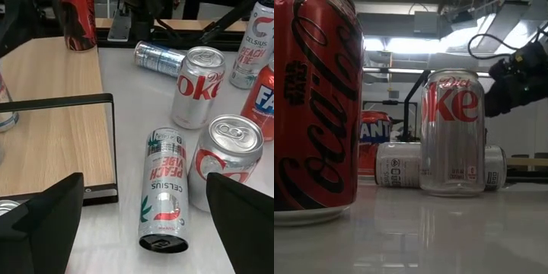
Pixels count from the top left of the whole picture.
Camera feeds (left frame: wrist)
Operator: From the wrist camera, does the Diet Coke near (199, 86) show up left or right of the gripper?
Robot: right
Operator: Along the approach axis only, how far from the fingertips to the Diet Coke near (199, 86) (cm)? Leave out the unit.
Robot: 25.4
